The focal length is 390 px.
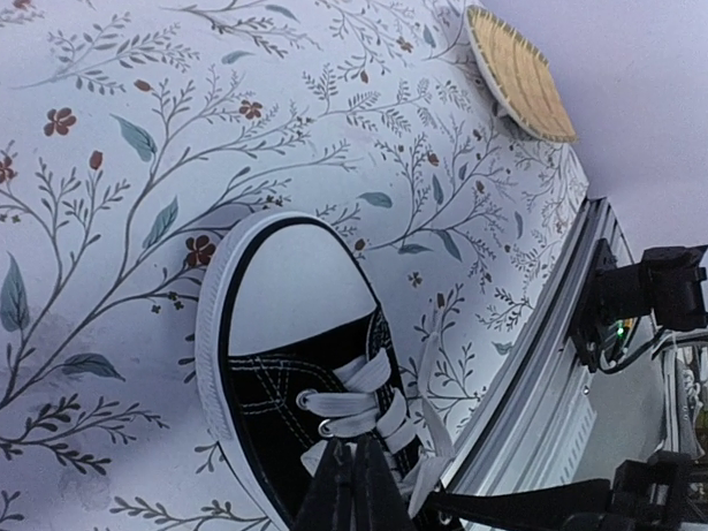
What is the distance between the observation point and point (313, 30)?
247mm

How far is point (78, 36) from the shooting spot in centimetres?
15.0

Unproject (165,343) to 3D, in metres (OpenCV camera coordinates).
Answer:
(-0.081, 0.034, 0.154)

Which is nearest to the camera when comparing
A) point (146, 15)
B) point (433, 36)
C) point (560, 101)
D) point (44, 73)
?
point (44, 73)

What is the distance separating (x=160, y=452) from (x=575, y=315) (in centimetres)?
38.8

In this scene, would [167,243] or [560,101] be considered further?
[560,101]

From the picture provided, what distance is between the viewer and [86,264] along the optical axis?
141mm

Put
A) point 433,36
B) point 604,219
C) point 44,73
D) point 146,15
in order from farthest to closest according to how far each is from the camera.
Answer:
1. point 604,219
2. point 433,36
3. point 146,15
4. point 44,73

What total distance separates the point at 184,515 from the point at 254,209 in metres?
0.15

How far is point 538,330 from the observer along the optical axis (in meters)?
0.32

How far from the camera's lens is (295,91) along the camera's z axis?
0.23 meters

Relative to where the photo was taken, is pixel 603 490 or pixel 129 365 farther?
pixel 129 365

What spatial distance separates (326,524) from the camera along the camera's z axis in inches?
2.36

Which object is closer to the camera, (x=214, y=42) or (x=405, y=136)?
(x=214, y=42)

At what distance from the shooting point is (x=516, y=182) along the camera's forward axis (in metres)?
0.36

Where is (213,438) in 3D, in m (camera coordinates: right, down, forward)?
(-0.062, 0.077, 0.155)

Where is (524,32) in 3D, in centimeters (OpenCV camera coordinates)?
(24.8, -33.6, 46.4)

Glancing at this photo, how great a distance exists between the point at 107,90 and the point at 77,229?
0.245 ft

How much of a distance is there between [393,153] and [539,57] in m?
0.34

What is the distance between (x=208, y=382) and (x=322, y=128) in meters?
0.16

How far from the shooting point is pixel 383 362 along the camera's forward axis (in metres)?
0.16

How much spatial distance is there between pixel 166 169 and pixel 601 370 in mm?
467

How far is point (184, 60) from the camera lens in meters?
0.19
